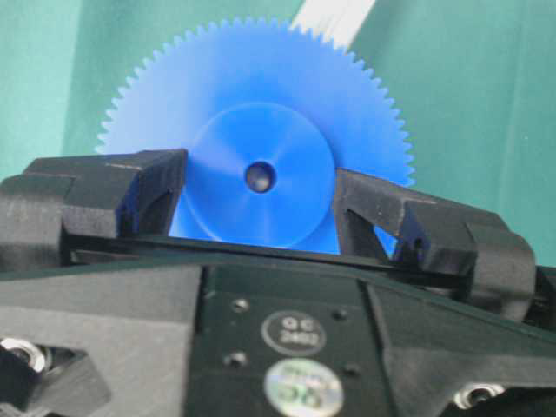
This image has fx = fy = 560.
- Hey, which is nearer the camera, the spot at (362,144) or the spot at (535,124)?
- the spot at (362,144)
- depth from camera for the spot at (41,16)
- 27.4cm
- How much further from the lens than the spot at (213,332) is the spot at (409,56)?
- 21.7cm
- Need the camera-distance difference: the spot at (473,163) minus the spot at (41,286).
- 21.9cm
- The spot at (409,56) and the spot at (213,332): distance?
- 25.3cm
